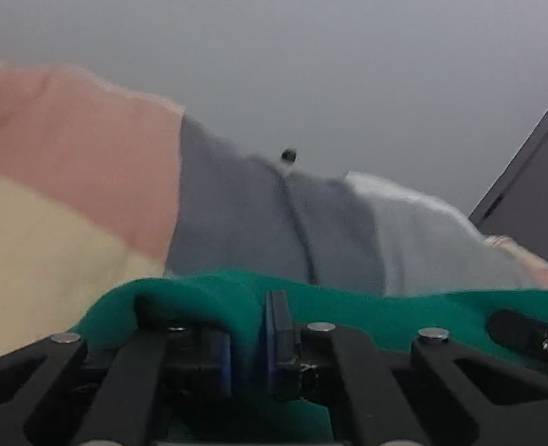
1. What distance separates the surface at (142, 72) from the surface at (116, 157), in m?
1.07m
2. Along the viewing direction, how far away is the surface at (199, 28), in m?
1.21m
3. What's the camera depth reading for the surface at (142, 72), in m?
1.26m
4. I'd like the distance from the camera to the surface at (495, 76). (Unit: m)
1.43m
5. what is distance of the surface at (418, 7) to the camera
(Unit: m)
1.26m
